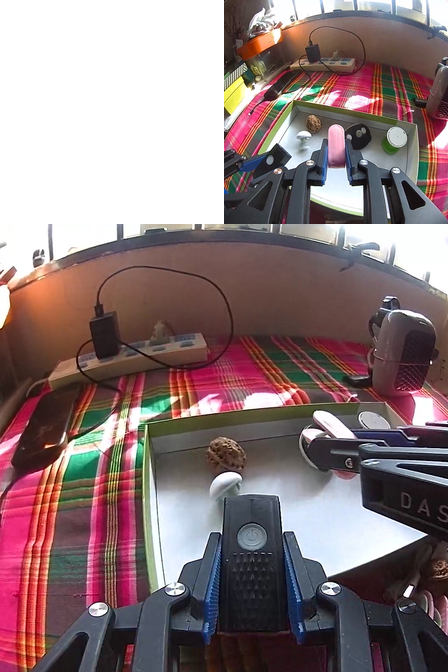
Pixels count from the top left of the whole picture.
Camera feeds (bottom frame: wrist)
Prompt: Judging by the image, how wide do you think the round power button at 252,537 is?
Response: 0.013 m

